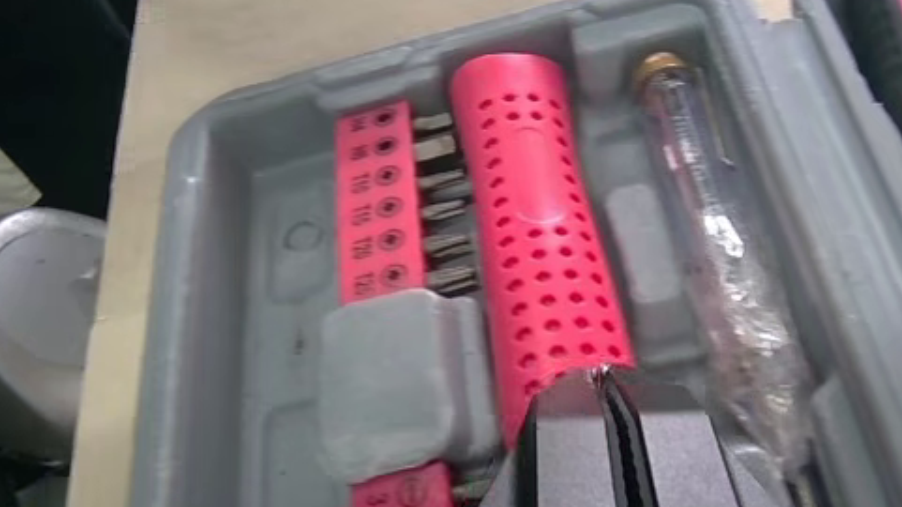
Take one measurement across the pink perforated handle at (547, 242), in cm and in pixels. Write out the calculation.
True span ≈ 2.2 cm
Endpoints: (478, 253), (598, 235)
Span in the image = √((598 − 478)² + (253 − 235)²) = 121 px
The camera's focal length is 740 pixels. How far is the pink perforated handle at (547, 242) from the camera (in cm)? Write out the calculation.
Distance = focal length × true span / span in the image = 740 × 2.2 / 121 = 13.5 cm
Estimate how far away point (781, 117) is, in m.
0.13
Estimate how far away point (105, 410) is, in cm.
14.7
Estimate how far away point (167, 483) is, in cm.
11.8
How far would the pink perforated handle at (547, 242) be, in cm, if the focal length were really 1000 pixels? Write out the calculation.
Distance = focal length × true span / span in the image = 1000 × 2.2 / 121 = 18.2 cm
